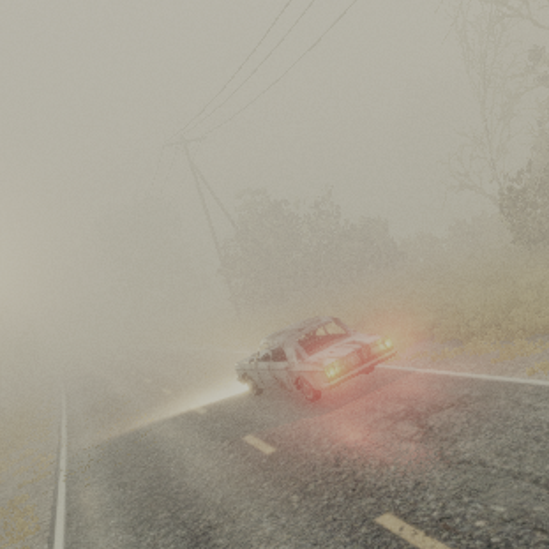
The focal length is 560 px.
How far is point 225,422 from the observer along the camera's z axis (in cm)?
1188

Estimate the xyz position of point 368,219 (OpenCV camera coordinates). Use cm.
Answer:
(529, -278, 3281)

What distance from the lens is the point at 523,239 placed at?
64.9 ft

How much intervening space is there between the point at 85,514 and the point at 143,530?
2.37 m

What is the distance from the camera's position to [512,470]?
223 inches

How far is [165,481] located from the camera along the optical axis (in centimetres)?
950

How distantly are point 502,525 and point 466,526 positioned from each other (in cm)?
32

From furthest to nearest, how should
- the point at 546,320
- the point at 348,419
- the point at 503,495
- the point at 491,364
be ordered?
1. the point at 546,320
2. the point at 491,364
3. the point at 348,419
4. the point at 503,495

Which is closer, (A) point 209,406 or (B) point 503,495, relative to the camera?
(B) point 503,495

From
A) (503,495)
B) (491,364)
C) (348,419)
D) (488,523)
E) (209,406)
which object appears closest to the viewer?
(488,523)

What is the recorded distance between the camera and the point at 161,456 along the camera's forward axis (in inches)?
439

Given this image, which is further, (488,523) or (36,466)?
(36,466)

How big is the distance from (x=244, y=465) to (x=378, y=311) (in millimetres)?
9478

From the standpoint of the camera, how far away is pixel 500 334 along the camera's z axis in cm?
1148

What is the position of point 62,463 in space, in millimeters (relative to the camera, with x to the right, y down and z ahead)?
(-5609, 5050, 14364)

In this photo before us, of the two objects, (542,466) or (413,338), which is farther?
(413,338)

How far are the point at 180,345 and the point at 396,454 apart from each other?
31.1 m

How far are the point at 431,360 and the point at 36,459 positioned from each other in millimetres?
12343

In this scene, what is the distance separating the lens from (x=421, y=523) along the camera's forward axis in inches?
206

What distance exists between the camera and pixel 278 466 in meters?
8.14

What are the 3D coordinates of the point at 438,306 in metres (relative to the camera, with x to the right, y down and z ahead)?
(4.73, 1.03, 16.28)
